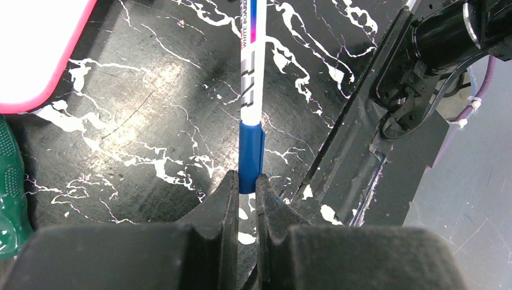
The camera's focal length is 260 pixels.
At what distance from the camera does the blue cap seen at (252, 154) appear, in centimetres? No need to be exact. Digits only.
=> 13
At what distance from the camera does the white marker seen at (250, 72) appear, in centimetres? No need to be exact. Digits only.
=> 11
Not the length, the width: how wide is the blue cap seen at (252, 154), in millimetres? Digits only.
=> 13
